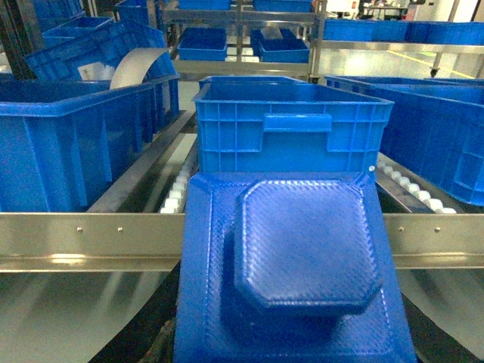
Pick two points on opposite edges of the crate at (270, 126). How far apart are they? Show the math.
Actual size ≈ 29.7 cm
Edge pixels: (198, 127), (384, 126)
Size in the image = √((384 − 198)² + (127 − 126)²) = 186 px
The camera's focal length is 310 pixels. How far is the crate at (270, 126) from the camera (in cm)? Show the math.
Distance = focal length × actual size ÷ size in the image = 310 × 29.7 ÷ 186 = 49.5 cm
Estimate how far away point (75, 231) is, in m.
0.437
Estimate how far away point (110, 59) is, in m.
0.832
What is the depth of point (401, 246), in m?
0.479
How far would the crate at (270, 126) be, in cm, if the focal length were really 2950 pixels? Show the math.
Distance = focal length × actual size ÷ size in the image = 2950 × 29.7 ÷ 186 = 471.0 cm
